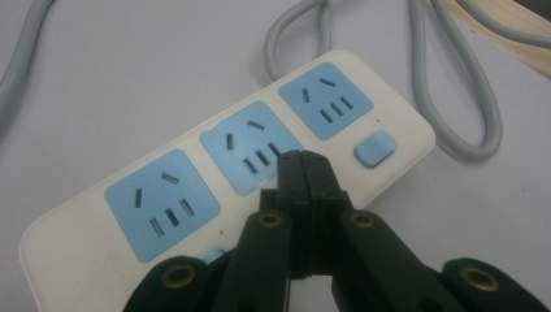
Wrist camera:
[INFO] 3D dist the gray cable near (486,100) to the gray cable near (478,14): 0.094 m
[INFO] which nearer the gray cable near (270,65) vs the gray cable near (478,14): The gray cable near (270,65)
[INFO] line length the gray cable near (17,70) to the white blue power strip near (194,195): 0.142 m
